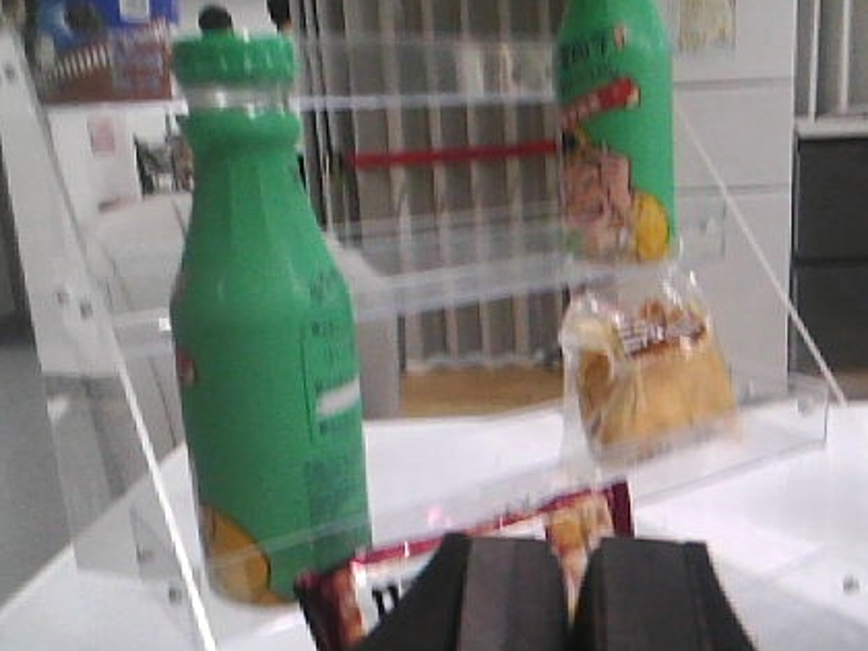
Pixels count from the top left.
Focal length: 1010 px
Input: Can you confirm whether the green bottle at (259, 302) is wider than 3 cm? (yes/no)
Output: Yes
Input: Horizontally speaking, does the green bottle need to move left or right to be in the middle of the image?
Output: Right
